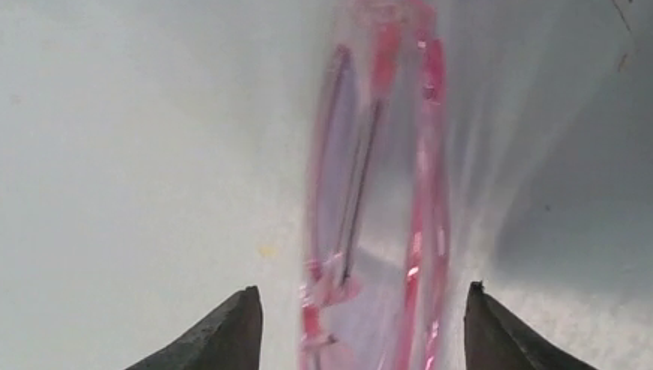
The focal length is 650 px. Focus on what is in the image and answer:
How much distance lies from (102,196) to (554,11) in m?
0.139

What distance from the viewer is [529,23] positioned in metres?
0.131

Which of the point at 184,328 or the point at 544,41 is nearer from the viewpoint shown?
the point at 544,41

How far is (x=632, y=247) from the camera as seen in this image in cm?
13.7

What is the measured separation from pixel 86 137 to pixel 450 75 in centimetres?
11.0

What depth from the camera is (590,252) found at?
14.2cm

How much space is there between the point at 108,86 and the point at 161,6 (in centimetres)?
3.0

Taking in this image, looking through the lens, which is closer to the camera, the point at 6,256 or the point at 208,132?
the point at 208,132

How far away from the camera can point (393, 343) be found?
0.573 feet

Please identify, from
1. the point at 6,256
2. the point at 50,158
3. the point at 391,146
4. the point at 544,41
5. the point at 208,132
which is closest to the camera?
the point at 544,41

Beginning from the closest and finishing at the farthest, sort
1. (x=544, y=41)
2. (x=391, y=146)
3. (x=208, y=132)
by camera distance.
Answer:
1. (x=544, y=41)
2. (x=391, y=146)
3. (x=208, y=132)

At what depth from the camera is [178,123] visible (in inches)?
6.98

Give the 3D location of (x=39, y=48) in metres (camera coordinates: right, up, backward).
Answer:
(-0.079, 0.038, -0.188)

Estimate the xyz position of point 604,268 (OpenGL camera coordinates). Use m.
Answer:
(0.063, -0.019, -0.142)

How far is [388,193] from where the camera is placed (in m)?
0.158

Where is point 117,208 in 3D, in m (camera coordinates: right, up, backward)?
(-0.062, -0.008, -0.199)

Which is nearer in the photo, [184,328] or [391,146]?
[391,146]

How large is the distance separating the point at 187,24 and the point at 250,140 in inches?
1.25

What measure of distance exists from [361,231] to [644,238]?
0.220ft

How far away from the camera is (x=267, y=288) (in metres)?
0.186

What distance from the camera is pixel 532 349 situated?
103 millimetres

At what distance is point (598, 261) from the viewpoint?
14.2 cm

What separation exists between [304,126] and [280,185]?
1.8 cm
